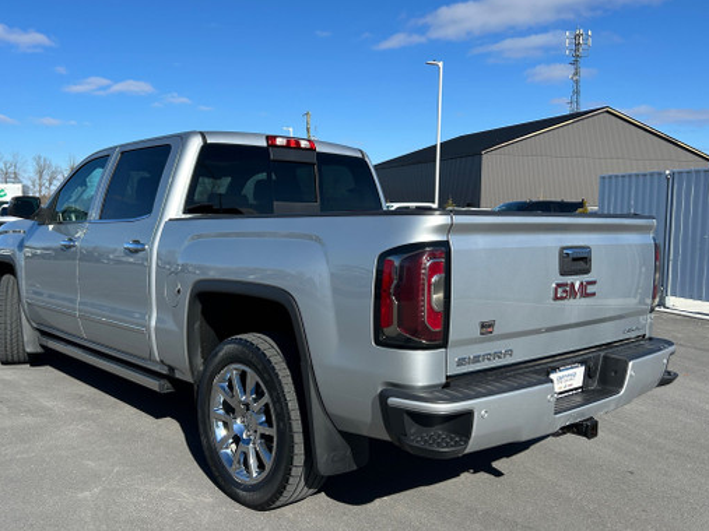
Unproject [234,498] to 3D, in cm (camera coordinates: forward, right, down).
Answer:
(346, -63, 121)

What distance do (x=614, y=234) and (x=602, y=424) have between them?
75.6 inches

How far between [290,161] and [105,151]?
56.4 inches

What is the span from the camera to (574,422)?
3.22m

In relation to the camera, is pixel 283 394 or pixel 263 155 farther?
pixel 263 155

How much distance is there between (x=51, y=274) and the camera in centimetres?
530

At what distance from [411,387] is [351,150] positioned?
2.99m

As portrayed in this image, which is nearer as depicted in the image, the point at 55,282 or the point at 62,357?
the point at 55,282

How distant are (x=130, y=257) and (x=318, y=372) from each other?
1.83 metres

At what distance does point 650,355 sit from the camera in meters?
3.66

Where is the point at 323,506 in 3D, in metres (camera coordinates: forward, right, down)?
(3.46, -0.16, 1.25)

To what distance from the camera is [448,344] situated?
276 centimetres

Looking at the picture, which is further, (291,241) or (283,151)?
(283,151)

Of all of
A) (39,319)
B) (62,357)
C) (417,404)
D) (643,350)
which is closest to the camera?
(417,404)

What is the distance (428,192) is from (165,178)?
170 ft

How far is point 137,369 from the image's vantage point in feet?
14.5

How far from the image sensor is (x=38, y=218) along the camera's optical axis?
562 cm

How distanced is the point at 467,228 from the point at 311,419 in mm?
1115

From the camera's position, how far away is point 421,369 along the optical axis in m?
2.71

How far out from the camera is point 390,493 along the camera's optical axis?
3644mm

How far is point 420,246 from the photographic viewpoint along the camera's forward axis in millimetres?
2694

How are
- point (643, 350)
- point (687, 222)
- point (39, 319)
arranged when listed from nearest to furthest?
point (643, 350), point (39, 319), point (687, 222)

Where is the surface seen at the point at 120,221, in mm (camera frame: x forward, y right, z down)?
(4413, -1555, -294)
